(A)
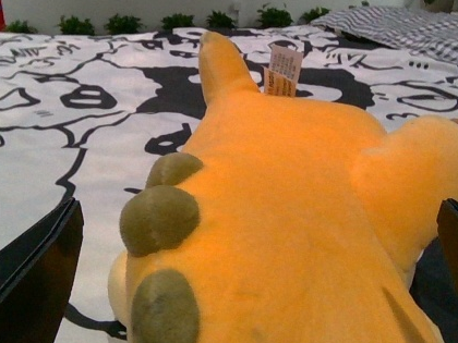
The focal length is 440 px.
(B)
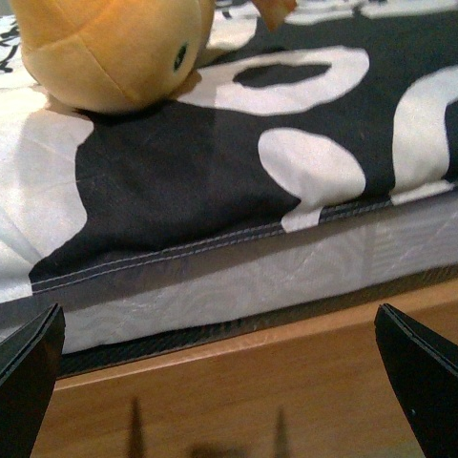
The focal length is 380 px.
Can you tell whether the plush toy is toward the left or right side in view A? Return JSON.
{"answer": "right"}
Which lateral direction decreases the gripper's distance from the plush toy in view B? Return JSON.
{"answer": "left"}
